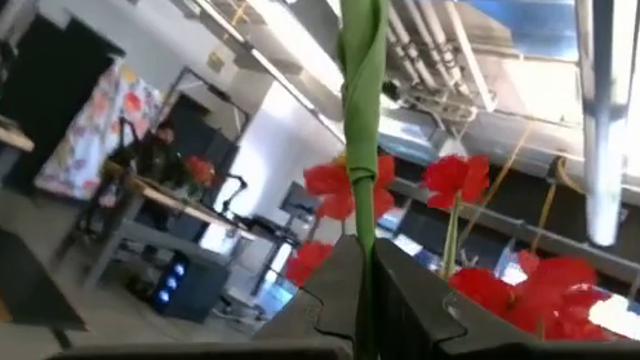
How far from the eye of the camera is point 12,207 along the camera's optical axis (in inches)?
144.00

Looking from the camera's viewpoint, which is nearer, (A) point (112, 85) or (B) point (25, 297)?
(B) point (25, 297)

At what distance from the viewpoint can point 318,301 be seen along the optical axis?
7.1 centimetres

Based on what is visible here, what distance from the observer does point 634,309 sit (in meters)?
3.320

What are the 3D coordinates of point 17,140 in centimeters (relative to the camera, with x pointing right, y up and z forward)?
(-143.4, 19.0, 199.3)

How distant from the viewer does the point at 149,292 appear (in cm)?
338.1

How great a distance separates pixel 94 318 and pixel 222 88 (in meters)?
2.114

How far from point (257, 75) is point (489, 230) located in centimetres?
269.5

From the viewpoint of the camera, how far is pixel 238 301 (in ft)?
13.361

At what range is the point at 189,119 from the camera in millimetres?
3549

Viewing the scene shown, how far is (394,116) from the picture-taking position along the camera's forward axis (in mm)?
3882

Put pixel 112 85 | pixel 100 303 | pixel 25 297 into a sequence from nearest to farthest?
pixel 25 297
pixel 100 303
pixel 112 85

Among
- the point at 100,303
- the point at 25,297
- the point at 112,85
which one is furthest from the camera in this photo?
the point at 112,85

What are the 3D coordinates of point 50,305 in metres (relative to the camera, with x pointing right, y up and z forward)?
(-1.656, -0.771, 2.570)

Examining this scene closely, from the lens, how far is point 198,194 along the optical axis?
3.293 metres

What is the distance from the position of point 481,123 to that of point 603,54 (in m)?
2.176

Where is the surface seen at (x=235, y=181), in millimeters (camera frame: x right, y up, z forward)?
(-750, -12, 3745)

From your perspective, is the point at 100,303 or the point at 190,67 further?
the point at 190,67

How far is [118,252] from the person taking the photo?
10.583ft

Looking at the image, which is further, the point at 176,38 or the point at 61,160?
the point at 176,38

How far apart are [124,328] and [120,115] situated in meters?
1.647

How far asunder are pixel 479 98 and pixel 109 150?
2.994 m

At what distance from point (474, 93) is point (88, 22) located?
120.55 inches
